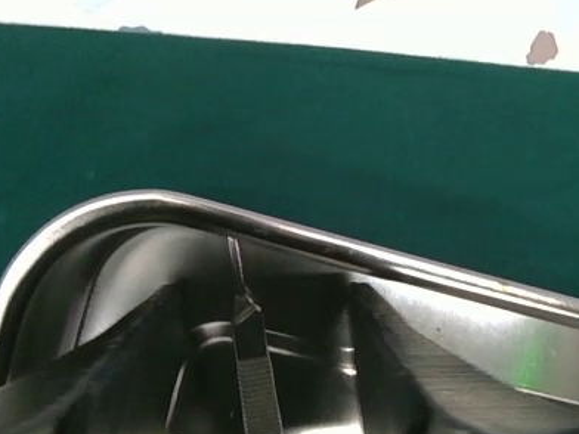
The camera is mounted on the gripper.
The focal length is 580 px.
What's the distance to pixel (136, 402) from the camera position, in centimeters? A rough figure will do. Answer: The camera is 10 centimeters from pixel (136, 402).
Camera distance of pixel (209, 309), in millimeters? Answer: Depth: 151 millimeters.
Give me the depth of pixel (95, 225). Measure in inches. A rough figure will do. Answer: 5 inches from the camera.
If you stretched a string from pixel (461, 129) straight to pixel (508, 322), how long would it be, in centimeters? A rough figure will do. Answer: Looks like 5 centimeters.
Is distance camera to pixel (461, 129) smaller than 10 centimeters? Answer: no
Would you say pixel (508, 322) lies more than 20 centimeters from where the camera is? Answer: no
